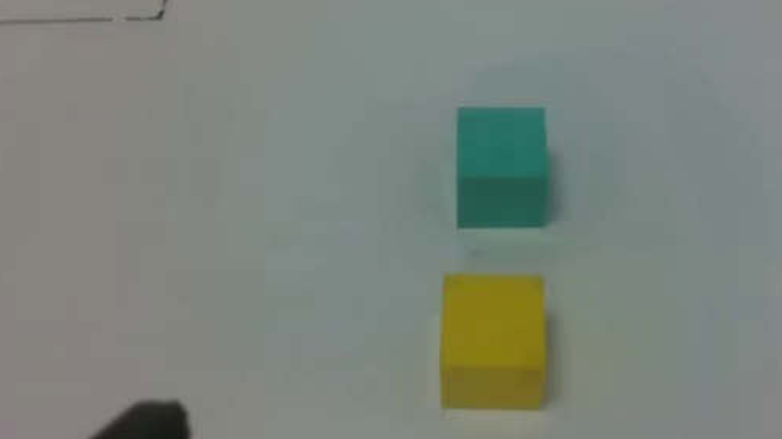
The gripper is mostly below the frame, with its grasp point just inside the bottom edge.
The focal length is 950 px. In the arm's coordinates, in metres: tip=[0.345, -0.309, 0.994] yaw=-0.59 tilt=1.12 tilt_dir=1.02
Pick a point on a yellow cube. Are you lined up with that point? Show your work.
Yellow cube: pixel (494, 341)
Going straight down, the gripper lands: below the image
Gap right in the image: about 0.002 m
Gap up in the image: about 0.140 m
Image right, in the arm's axes = (cos(yaw), sin(yaw)) = (cos(-0.59), sin(-0.59)) = (0.831, -0.556)
Image up, in the arm's axes = (-sin(yaw), cos(yaw)) = (0.556, 0.831)
Move = gap right * image right + gap up * image up = 0.002 * (0.831, -0.556) + 0.140 * (0.556, 0.831) = (0.080, 0.115) m
Target = tip + move = (0.345, -0.309) + (0.080, 0.115) = (0.425, -0.194) m
Distance to move = sqrt(0.080^2 + 0.115^2) = 0.140 m
Lined up (within 0.02 m)? 0.140 >= 0.02, so no
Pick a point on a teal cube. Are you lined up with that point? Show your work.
Teal cube: pixel (503, 164)
Going straight down, the gripper lands: below the image
Gap right in the image: about 0.009 m
Gap up in the image: about 0.225 m
Image right, in the arm's axes = (cos(yaw), sin(yaw)) = (cos(-0.59), sin(-0.59)) = (0.831, -0.556)
Image up, in the arm's axes = (-sin(yaw), cos(yaw)) = (0.556, 0.831)
Move = gap right * image right + gap up * image up = 0.009 * (0.831, -0.556) + 0.225 * (0.556, 0.831) = (0.133, 0.182) m
Target = tip + move = (0.345, -0.309) + (0.133, 0.182) = (0.478, -0.127) m
Distance to move = sqrt(0.133^2 + 0.182^2) = 0.225 m
Lined up (within 0.02 m)? 0.225 >= 0.02, so no
